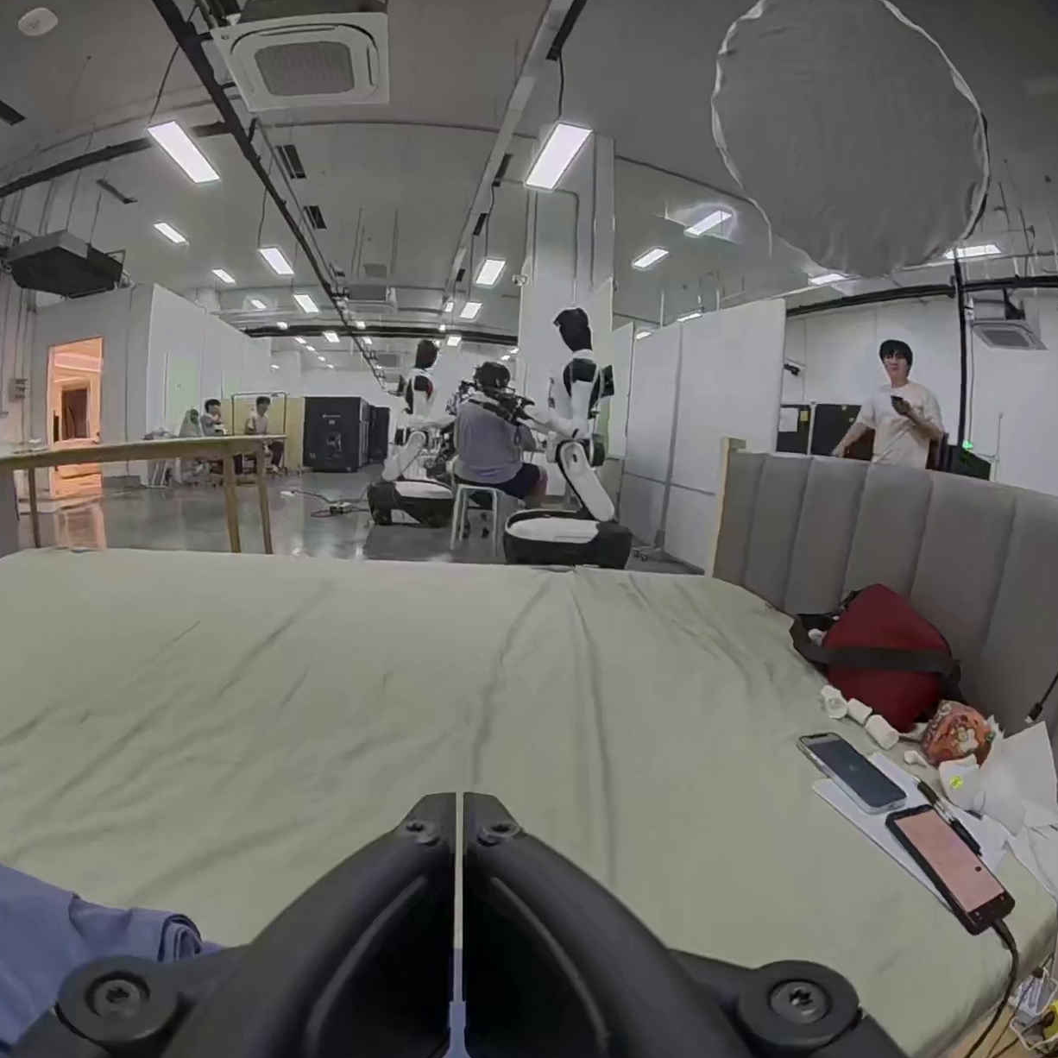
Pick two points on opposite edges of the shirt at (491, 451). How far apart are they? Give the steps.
Physical span ≈ 45.8 cm
Endpoints: (456, 433), (519, 466)
Span in the image = √((519 - 456)² + (466 - 433)²) = 71 px
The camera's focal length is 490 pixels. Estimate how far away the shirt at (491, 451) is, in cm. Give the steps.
Distance = focal length · physical span / span in the image = 490 · 45.8 / 71 = 316.1 cm
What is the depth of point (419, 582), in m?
0.987
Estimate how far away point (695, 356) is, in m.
2.821
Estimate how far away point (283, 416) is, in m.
6.904
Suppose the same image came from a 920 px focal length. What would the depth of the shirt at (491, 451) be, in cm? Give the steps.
Distance = focal length · physical span / span in the image = 920 · 45.8 / 71 = 593.5 cm
